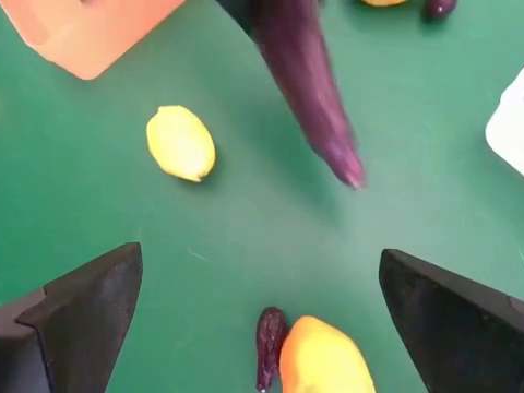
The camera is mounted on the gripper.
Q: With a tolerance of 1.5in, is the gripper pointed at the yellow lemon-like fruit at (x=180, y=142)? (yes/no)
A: No
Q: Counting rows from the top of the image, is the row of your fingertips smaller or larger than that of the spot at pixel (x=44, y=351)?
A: Smaller
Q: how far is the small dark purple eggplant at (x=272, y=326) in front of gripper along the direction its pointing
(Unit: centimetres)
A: Roughly 10.6cm
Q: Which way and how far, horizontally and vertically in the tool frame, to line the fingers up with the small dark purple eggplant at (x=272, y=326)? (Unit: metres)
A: 0.018m to the right, then 0.116m down
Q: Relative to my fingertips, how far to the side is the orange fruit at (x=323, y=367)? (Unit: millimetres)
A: 43mm to the right
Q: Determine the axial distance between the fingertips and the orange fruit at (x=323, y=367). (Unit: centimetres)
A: Roughly 6.2cm
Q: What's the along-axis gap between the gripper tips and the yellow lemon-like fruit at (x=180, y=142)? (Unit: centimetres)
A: Roughly 17.4cm
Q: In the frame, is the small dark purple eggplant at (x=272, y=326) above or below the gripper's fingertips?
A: Below
